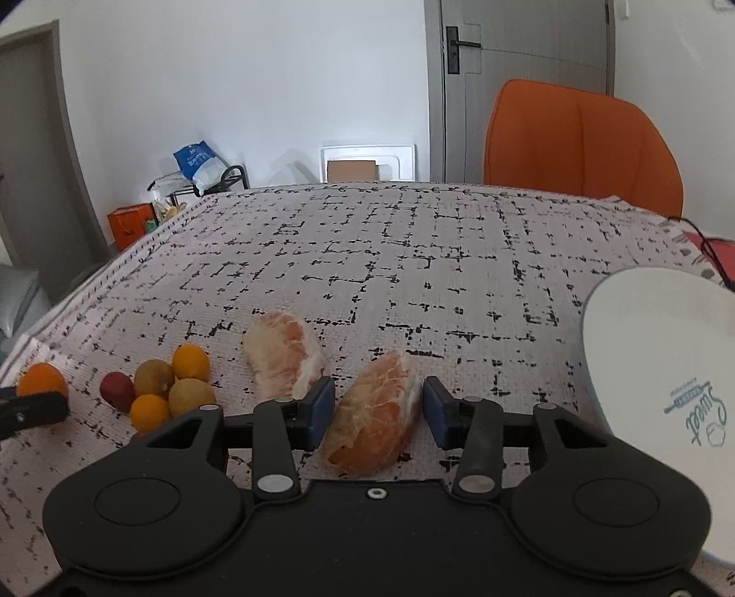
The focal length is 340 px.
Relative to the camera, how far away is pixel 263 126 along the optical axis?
1.568m

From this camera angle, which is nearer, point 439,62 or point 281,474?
point 281,474

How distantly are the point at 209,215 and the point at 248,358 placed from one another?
11.68 inches

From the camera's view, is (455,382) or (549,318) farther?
(549,318)

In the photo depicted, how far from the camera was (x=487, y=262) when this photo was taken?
0.259m

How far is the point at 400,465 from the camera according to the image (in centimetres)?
13.5

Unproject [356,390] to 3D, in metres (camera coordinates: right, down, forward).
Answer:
(-0.009, 0.034, 0.133)

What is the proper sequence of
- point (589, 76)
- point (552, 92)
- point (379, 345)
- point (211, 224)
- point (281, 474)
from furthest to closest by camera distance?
point (589, 76)
point (552, 92)
point (211, 224)
point (379, 345)
point (281, 474)

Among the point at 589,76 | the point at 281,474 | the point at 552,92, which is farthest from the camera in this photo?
the point at 589,76

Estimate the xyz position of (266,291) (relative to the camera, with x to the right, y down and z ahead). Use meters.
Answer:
(-0.082, -0.009, 0.245)

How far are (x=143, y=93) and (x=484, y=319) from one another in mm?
2382

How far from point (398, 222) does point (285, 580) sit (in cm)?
31.5

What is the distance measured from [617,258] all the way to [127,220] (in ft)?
8.565

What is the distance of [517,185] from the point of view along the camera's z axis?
55.5cm

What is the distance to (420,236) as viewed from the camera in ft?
0.990

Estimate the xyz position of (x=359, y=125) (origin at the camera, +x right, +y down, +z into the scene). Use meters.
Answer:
(-0.090, -0.860, 1.497)

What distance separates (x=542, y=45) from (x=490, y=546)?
5.666ft

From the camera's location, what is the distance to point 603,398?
113mm

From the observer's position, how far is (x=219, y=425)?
7.9cm

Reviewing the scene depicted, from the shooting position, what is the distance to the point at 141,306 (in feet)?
0.795

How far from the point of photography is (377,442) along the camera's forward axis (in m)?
0.118

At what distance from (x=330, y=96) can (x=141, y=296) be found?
5.043 feet
